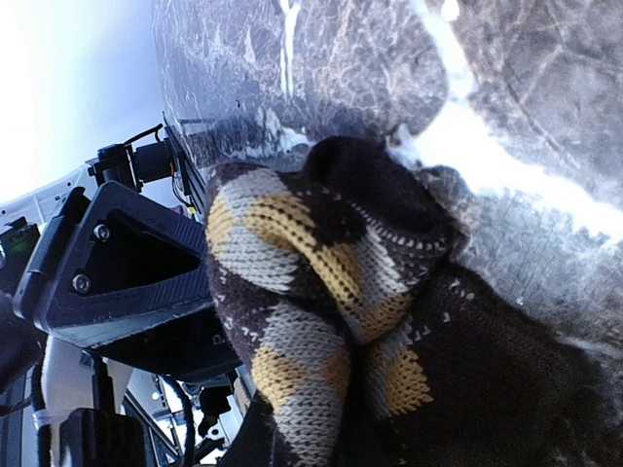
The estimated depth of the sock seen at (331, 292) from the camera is 66 millimeters.
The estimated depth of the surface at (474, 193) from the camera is 51 millimeters.
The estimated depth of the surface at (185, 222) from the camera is 111 millimeters.
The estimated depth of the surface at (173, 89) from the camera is 386 millimeters.
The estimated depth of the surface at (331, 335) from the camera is 64 millimeters.
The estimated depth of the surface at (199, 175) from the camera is 343 millimeters.
